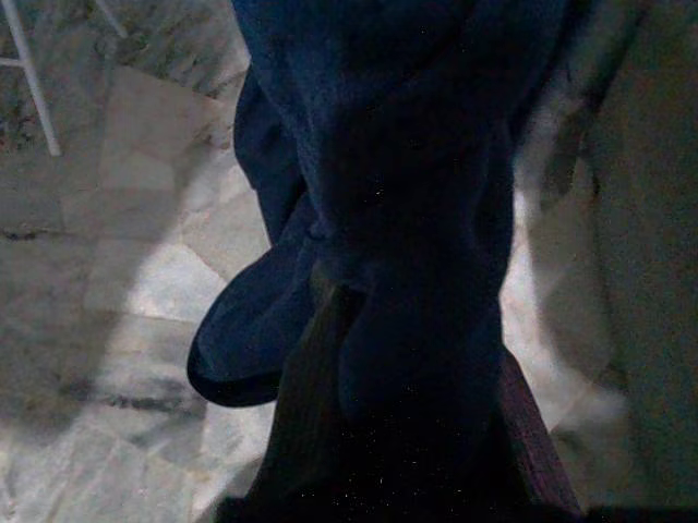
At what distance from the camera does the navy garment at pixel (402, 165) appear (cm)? 5.8 cm
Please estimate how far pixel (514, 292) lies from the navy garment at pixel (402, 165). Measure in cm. 78.8 cm
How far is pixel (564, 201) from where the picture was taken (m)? 0.869 m
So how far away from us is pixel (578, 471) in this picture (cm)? 66.9 cm
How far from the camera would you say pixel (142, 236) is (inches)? 33.7 in
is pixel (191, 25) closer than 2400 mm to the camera yes
